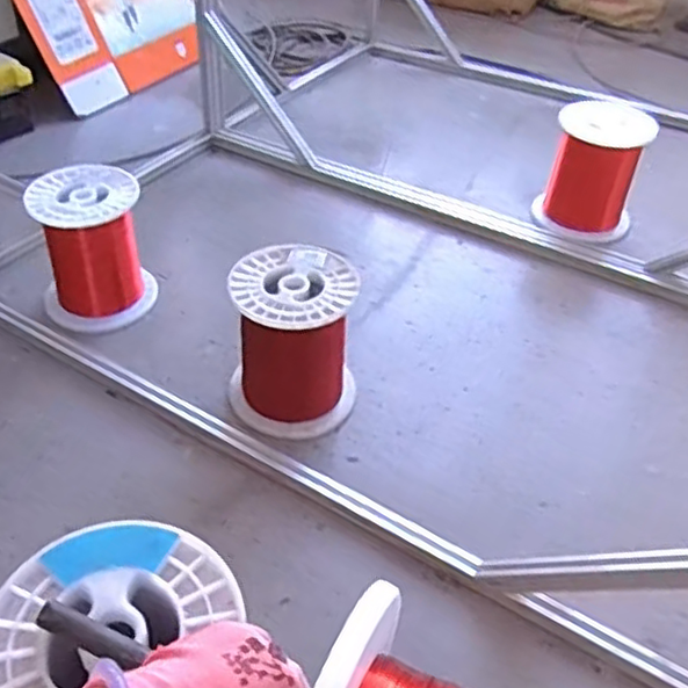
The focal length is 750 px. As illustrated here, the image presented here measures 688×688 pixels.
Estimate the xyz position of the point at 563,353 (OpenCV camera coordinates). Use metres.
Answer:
(0.392, 0.016, 1.376)

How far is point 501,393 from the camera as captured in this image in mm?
1291

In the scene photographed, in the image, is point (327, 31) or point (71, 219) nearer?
point (71, 219)

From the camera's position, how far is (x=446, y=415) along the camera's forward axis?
1249 mm

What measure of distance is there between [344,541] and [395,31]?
5.948 feet

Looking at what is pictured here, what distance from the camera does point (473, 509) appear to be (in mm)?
1108

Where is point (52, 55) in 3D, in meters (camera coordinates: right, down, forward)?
(-0.765, -0.759, 1.908)

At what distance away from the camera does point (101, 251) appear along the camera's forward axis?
1283mm

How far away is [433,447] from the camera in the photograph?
3.945 ft

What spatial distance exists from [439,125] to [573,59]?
0.787m

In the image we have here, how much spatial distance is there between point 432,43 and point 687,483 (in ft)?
5.494

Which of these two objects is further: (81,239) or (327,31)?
(327,31)

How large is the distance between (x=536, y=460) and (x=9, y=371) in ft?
2.926

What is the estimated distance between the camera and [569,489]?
3.765 feet

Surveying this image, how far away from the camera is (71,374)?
126.7cm

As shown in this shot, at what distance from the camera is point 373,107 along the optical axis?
7.006 feet

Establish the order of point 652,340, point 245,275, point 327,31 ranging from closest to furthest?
1. point 245,275
2. point 652,340
3. point 327,31

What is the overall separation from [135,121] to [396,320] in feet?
3.516

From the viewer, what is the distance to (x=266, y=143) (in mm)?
1847

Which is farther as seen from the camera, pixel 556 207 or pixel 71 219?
pixel 556 207

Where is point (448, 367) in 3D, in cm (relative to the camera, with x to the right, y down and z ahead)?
(18.2, 4.1, 133.6)

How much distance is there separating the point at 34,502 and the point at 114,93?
1.436 metres

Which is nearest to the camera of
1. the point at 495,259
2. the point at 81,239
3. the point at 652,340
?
the point at 81,239
